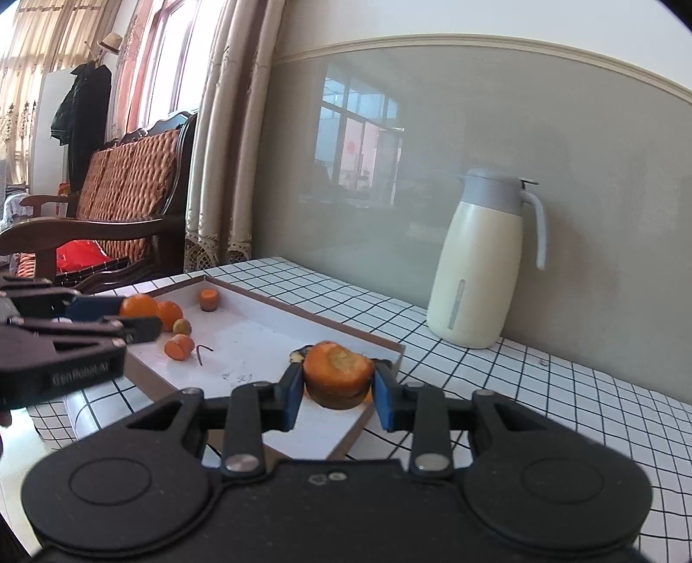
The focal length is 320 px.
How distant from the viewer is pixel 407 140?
0.584 m

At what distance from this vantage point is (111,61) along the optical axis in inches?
57.84

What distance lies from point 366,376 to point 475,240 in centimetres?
37.1

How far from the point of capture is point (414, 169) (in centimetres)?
58.8

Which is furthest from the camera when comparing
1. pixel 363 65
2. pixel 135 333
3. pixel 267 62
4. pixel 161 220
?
pixel 161 220

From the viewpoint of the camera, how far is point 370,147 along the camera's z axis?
63.3 centimetres

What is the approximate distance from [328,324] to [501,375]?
0.842 feet

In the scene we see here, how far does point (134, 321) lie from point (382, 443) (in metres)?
0.232

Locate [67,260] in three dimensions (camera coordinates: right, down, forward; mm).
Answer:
(-934, -120, 818)

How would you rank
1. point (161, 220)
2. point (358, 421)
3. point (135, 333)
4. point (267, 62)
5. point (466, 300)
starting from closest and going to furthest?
1. point (135, 333)
2. point (358, 421)
3. point (466, 300)
4. point (267, 62)
5. point (161, 220)

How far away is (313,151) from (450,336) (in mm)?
527

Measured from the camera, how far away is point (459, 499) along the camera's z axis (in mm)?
46

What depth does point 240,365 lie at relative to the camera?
1.163 ft

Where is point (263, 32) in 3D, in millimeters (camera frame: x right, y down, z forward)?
(-194, -680, 614)

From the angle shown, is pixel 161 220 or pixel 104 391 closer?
pixel 104 391

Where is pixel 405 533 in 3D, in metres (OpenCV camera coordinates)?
(0.011, 0.037, 0.040)

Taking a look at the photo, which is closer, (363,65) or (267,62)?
(363,65)

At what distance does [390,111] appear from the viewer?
589 millimetres

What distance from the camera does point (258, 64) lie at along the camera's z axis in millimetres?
648

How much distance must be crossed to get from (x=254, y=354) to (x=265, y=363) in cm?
2.4

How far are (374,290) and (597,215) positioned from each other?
1.567ft

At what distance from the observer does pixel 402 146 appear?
59.4 centimetres

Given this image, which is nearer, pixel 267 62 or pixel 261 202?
pixel 267 62
